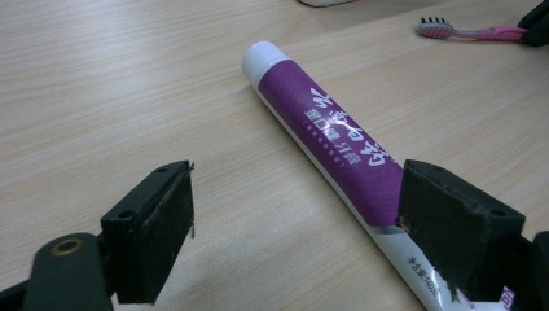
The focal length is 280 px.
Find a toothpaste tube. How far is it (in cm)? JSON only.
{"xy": [359, 169], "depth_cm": 13.4}
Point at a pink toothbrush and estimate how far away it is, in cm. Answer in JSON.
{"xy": [435, 27], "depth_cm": 25.2}
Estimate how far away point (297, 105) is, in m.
0.15
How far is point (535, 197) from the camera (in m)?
0.16
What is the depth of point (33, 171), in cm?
13.7
